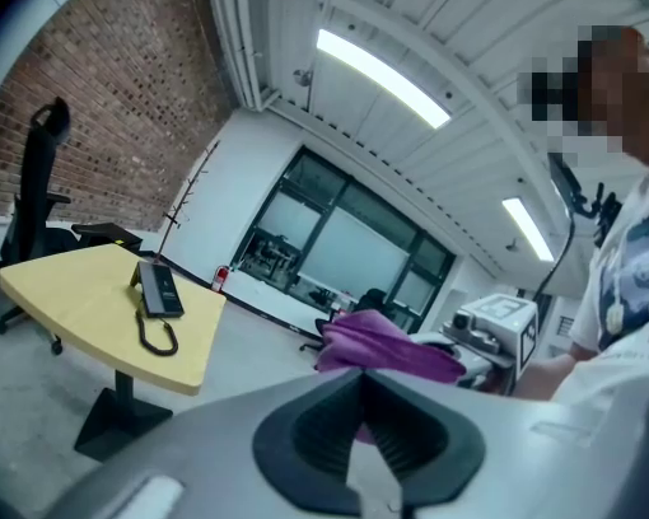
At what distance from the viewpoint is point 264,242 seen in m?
2.642

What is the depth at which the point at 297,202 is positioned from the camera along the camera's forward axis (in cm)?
269.2

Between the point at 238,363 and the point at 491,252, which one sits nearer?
the point at 238,363

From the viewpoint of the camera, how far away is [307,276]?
2730 millimetres

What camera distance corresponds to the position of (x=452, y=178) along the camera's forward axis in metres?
1.852

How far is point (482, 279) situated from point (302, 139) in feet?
12.497

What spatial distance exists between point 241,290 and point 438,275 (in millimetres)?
3153

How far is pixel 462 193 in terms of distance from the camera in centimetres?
194.9

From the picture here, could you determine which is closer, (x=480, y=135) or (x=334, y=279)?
(x=480, y=135)

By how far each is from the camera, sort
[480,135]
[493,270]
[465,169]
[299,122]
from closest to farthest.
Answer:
[480,135], [465,169], [299,122], [493,270]

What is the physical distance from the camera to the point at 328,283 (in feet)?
9.091

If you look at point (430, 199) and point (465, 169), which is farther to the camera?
point (430, 199)

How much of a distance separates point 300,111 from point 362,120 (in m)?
0.885

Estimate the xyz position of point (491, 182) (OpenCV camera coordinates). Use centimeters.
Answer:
(166.4, -85.6, 148.8)

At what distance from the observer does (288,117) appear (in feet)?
7.431

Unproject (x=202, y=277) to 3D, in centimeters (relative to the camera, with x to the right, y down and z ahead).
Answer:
(-161.3, 21.1, 240.7)

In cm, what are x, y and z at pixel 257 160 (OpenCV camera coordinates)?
(-87.9, -127.2, 238.5)

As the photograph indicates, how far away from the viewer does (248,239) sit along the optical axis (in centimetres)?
259.3

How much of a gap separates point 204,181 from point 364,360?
292.5cm

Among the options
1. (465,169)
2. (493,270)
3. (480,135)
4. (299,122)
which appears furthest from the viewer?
(493,270)

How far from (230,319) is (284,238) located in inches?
49.41

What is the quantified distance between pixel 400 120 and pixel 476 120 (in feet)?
2.401

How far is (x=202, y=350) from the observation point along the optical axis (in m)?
0.393
